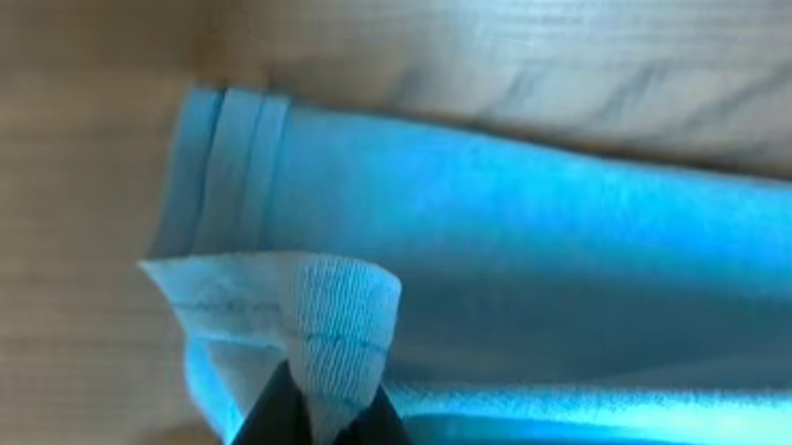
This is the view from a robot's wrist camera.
Centering the tool tip on the blue cloth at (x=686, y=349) calls for a sideways translation of 9.9 centimeters to the right.
Along the gripper's pointing direction, the blue cloth lies ahead of the fingertips by 7.6 centimeters.
